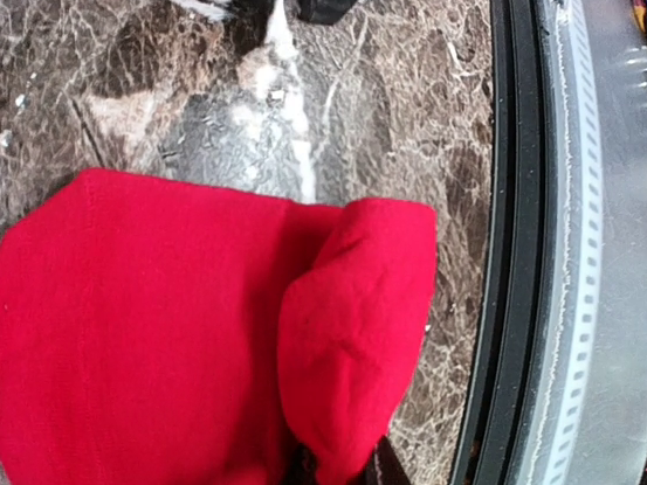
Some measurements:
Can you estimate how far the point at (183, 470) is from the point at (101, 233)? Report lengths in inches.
Roughly 2.1 in.
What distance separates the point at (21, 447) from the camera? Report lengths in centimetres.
The depth is 5.4 cm.
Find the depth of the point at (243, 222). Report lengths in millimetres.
I'd estimate 85 mm.
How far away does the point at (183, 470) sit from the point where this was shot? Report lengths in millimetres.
Roughly 74 mm from the viewpoint.
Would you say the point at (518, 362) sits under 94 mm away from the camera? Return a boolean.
false
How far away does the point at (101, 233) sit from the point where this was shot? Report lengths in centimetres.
The point at (101, 233) sits about 6.8 cm away.
